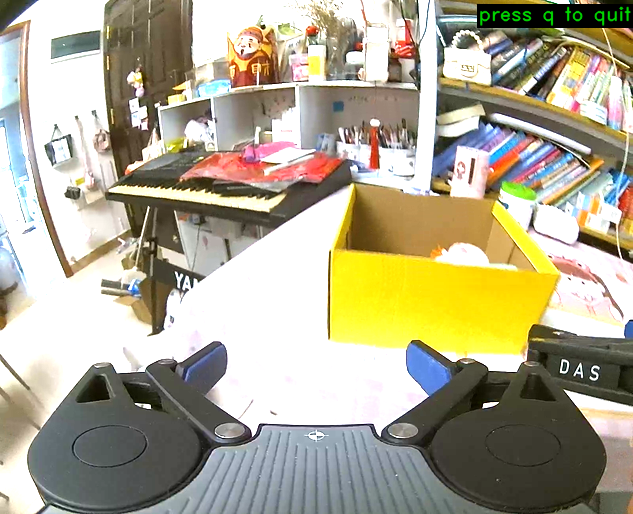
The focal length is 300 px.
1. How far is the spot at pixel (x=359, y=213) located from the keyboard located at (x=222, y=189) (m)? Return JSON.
{"answer_m": 0.425}
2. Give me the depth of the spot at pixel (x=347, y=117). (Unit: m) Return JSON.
{"answer_m": 1.011}
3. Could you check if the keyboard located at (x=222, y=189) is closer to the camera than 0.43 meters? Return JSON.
{"answer": false}
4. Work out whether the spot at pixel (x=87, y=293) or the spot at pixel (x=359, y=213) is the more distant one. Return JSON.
{"answer": "spot at pixel (x=87, y=293)"}
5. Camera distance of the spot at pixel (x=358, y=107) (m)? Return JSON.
{"answer_m": 0.975}
